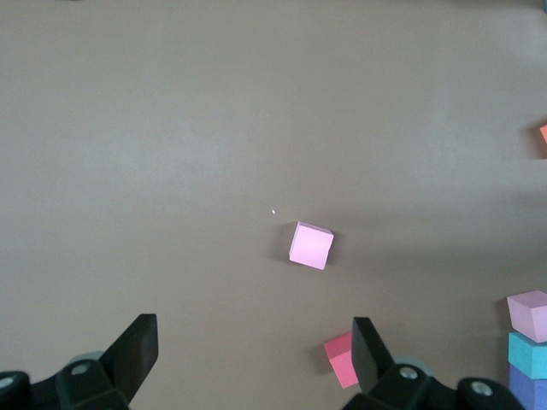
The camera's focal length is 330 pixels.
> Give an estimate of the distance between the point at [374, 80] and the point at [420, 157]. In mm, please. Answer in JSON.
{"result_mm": 163}
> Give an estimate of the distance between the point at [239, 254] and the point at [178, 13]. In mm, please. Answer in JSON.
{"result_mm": 449}
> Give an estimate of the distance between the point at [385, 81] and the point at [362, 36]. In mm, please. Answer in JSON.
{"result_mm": 90}
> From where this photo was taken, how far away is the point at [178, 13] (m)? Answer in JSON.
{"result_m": 0.586}
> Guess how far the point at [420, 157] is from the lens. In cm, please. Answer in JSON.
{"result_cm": 60.3}
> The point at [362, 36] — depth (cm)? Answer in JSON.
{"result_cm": 58.7}
